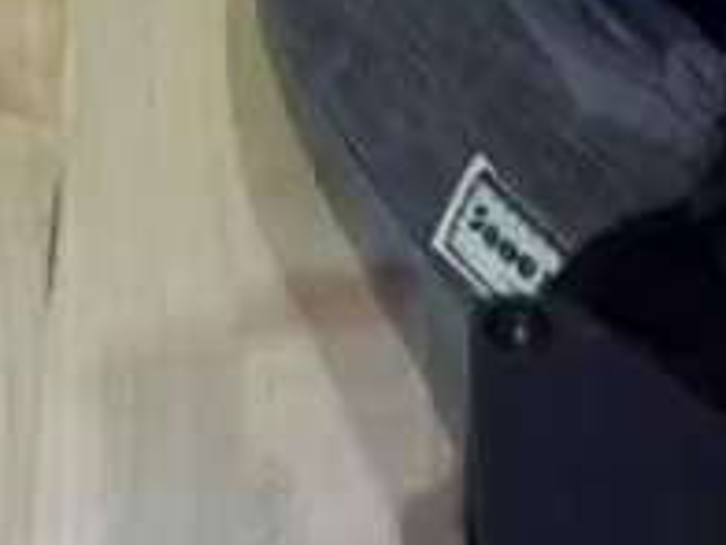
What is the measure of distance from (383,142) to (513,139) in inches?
1.44

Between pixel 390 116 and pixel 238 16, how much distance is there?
0.133 metres

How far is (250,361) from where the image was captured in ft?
1.066

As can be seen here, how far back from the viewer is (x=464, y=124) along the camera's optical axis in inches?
8.82

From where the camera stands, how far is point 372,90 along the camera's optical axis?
0.242 m

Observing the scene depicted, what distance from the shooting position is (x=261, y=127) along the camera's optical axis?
34.7 centimetres

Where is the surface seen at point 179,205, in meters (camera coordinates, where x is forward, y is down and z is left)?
(0.340, -0.017, 0.045)

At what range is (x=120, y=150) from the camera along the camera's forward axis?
13.62 inches

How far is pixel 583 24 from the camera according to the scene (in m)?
0.207

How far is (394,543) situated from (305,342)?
0.051 metres

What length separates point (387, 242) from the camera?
13.15 inches

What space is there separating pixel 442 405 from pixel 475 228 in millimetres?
97

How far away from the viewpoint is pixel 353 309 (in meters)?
0.328

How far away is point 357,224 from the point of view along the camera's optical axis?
336mm

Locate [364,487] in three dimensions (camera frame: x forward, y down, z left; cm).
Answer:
(31.3, 4.9, -0.1)

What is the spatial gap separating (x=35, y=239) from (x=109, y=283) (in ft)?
0.074

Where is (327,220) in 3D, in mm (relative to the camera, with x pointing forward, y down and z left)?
(337, -13, 8)

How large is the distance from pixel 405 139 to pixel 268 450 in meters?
0.107
